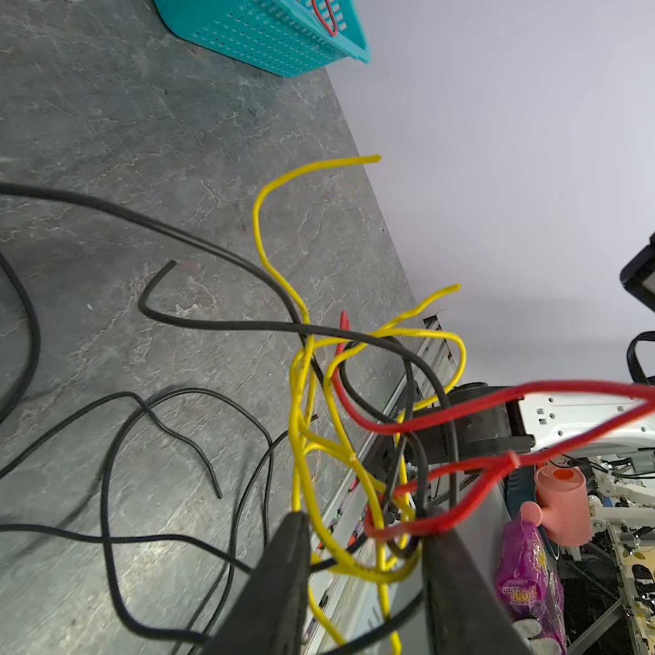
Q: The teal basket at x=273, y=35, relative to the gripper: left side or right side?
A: left
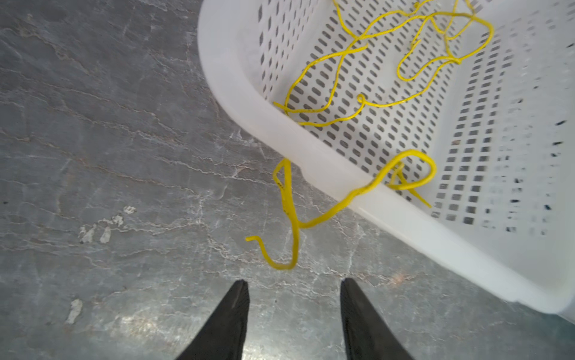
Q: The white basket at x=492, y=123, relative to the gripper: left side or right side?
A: right
